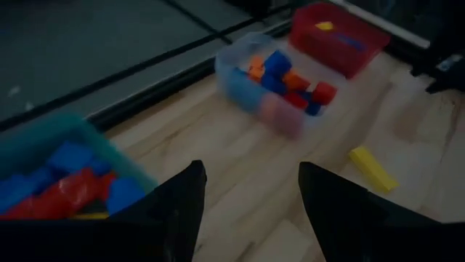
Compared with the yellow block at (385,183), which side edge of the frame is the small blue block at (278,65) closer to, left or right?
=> left
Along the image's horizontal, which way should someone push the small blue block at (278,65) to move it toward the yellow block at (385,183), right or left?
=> right
